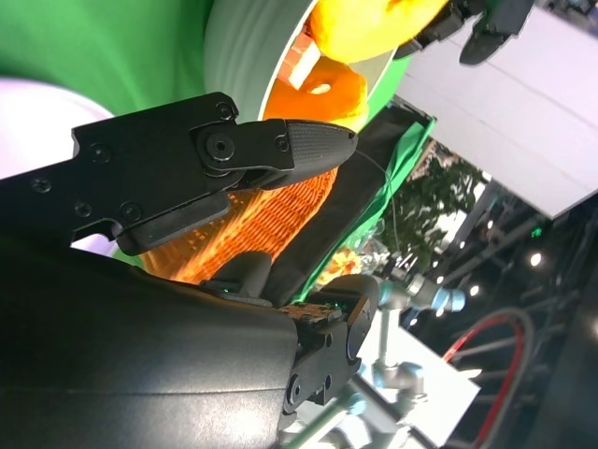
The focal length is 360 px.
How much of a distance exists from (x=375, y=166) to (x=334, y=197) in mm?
176

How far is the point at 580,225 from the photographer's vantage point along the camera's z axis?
451.4 cm

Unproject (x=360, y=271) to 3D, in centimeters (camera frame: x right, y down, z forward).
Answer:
(17.4, 14.9, 112.7)

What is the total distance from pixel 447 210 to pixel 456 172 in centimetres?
47.4

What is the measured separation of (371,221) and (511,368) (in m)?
4.149

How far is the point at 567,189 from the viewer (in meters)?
2.408

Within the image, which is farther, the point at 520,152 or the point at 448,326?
the point at 448,326

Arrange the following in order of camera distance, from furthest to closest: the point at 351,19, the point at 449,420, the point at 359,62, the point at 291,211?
the point at 449,420 → the point at 291,211 → the point at 359,62 → the point at 351,19

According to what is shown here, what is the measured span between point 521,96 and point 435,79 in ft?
1.804

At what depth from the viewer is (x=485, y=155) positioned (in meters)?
2.619

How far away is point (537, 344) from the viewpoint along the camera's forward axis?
13.391ft

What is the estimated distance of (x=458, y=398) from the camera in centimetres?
193.0

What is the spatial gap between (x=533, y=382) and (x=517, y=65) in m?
3.360

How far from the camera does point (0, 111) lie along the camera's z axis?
0.538 feet

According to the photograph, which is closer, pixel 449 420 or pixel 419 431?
pixel 419 431

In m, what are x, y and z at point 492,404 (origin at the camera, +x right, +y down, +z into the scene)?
(2.180, 2.089, 4.147)

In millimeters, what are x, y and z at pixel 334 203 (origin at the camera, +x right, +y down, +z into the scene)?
(93, -61, 1098)

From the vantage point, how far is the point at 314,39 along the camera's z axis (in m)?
0.231

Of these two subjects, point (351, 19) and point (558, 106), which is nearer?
point (351, 19)

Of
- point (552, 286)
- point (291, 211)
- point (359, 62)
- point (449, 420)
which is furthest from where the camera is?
point (552, 286)

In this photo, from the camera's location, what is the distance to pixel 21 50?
0.155m

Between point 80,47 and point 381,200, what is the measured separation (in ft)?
3.448

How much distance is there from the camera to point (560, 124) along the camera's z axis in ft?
7.089
